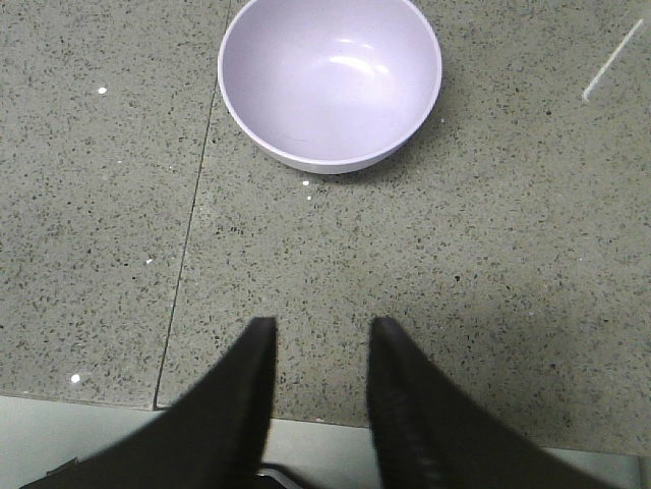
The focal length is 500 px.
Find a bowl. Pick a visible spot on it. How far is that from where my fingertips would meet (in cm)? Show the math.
Where the fingertips would meet: at (325, 354), depth ≈ 12.0 cm
Bowl: at (329, 82), depth ≈ 35.1 cm
Ahead = object depth − fingertip depth = 35.1 − 12.0 = 23.1 cm
Right of the fingertips ≈ 0.3 cm
Down from the fingertips ≈ -13.2 cm
Distance = √(ahead² + right² + down²) = √(23.1² + 0.3² + (-13.2)²) = 26.6 cm
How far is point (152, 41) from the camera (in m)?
0.379
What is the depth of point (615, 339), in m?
0.307
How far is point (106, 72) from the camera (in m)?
0.371
